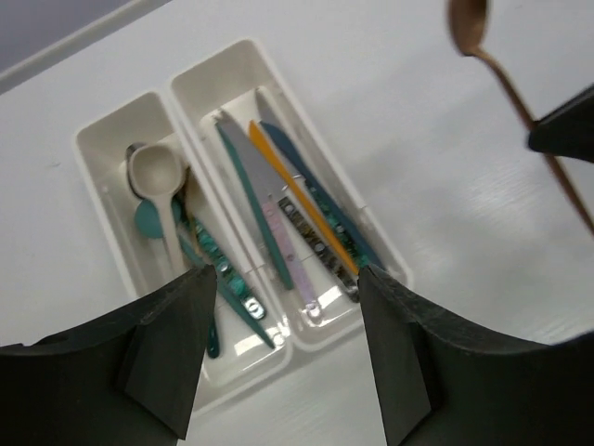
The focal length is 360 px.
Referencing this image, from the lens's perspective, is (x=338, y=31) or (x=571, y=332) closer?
(x=571, y=332)

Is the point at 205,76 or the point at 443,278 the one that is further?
the point at 205,76

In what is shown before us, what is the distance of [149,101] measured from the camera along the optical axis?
0.340m

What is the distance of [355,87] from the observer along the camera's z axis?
1.225ft

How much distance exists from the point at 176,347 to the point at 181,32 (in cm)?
43.0

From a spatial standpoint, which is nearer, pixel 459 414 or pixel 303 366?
pixel 459 414

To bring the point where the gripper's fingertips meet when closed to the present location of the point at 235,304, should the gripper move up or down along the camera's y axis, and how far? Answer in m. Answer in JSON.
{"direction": "down", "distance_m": 0.049}

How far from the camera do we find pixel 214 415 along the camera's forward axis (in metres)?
0.307

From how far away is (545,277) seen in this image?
0.300 metres

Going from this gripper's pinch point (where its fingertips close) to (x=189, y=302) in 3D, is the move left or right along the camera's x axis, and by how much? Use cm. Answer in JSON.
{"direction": "left", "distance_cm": 3.0}

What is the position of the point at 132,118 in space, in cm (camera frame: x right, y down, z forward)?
(-16.1, -10.5, 34.6)

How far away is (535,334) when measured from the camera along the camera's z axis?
289mm

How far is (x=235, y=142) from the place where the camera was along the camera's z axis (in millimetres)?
363

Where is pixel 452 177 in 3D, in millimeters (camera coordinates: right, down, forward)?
(141, -46, 333)

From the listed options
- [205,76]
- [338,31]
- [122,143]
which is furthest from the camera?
[338,31]

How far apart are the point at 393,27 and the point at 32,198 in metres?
0.433

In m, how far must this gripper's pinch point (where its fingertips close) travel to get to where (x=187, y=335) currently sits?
0.049

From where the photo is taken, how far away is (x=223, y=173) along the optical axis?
0.357 meters

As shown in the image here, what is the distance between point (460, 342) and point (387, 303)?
0.034m

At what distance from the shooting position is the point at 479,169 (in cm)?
33.2

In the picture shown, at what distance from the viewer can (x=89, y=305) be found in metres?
0.350

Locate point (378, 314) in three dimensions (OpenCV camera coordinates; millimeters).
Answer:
(25, 27, 115)

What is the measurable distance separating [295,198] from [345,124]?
9.4 cm

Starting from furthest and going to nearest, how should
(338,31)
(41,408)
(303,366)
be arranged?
(338,31)
(303,366)
(41,408)

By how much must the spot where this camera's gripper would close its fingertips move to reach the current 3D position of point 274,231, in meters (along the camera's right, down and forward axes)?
(-0.017, -0.013, 0.181)

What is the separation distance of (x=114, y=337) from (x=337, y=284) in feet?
0.839

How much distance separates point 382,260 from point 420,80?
197mm
